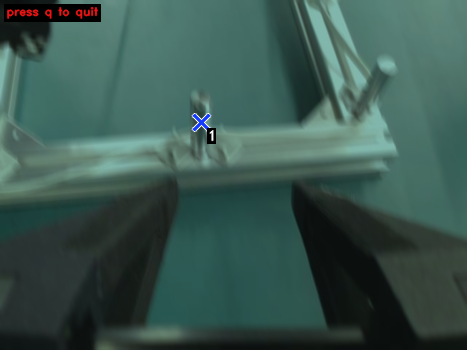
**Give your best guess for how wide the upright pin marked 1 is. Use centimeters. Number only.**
1.1

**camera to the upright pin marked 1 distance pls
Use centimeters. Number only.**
28.7

